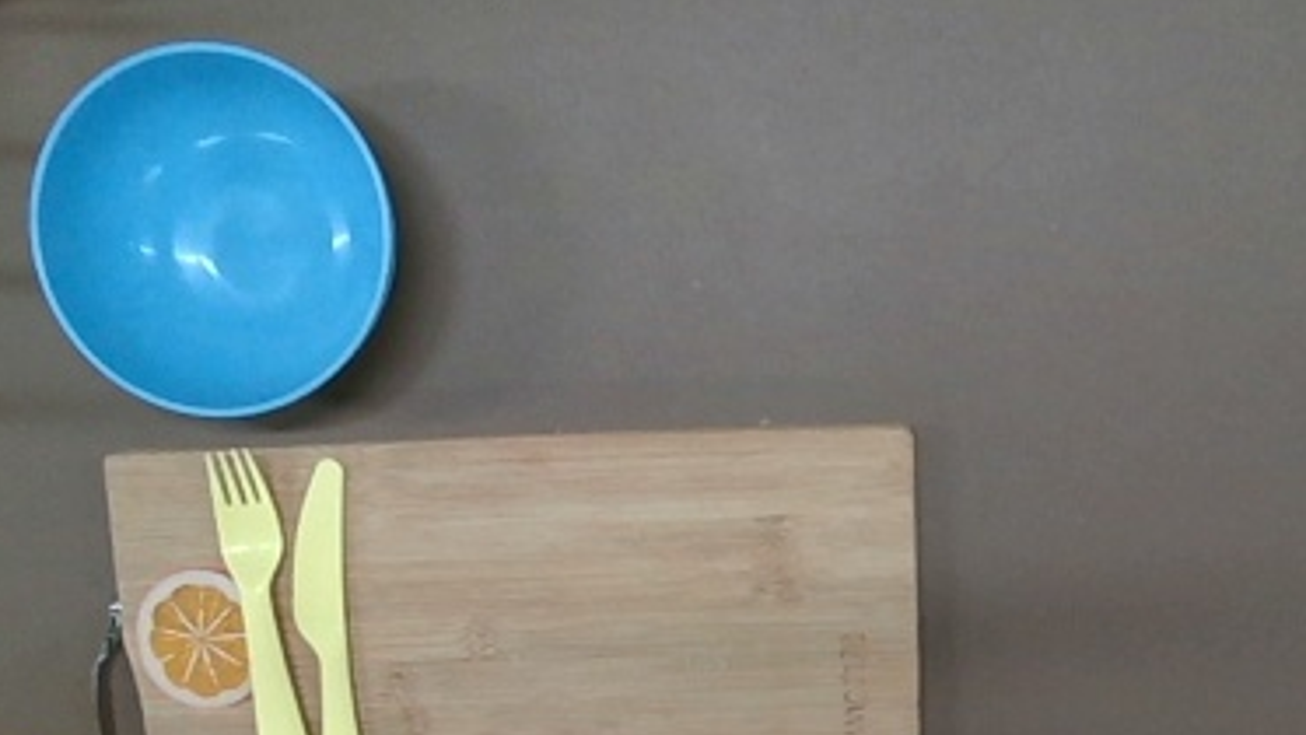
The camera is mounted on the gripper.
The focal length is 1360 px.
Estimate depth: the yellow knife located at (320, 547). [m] Approximately 0.550 meters.
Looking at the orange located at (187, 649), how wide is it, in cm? Approximately 4.6 centimeters.
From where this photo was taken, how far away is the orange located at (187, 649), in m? Approximately 0.556 meters.
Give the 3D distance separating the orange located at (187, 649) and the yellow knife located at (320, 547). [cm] Approximately 7.1 centimeters.
